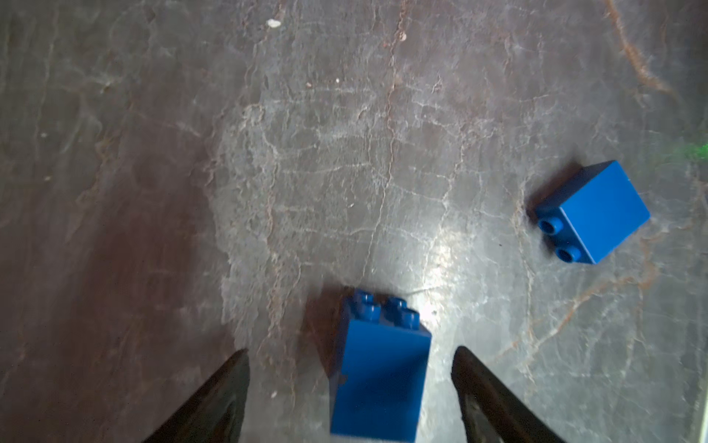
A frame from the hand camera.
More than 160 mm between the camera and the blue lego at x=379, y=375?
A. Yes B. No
B
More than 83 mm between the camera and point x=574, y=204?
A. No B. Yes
B
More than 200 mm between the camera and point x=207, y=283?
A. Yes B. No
B
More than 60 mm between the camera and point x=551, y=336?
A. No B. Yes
B
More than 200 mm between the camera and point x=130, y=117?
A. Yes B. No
B
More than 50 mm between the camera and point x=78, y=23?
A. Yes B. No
A
